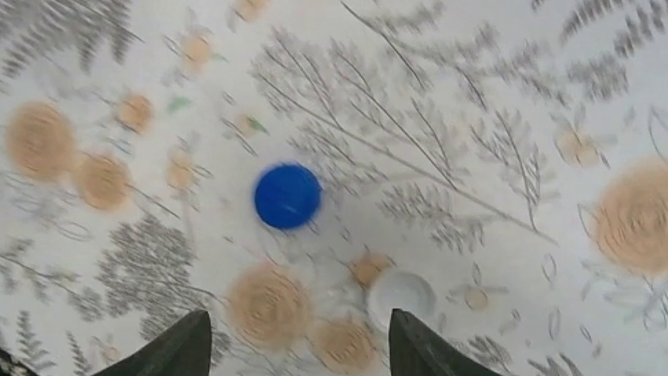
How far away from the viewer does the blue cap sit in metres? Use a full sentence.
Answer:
Along the camera's viewing axis, the blue cap is 0.241 meters out.
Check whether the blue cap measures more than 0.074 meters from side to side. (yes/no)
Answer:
No
